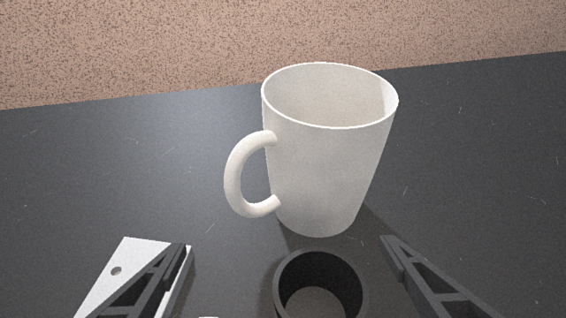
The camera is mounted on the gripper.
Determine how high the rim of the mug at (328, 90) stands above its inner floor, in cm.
10.2 cm
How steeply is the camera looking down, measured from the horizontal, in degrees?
40°
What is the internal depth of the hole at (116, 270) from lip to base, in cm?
0.6 cm
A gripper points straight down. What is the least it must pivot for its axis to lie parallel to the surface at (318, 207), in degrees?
5°
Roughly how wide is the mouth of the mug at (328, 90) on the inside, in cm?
8.2 cm
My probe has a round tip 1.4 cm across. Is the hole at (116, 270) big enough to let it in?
nope
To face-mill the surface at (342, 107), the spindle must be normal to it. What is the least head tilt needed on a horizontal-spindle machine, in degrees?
3°
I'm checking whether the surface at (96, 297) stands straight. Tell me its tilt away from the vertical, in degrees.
90°
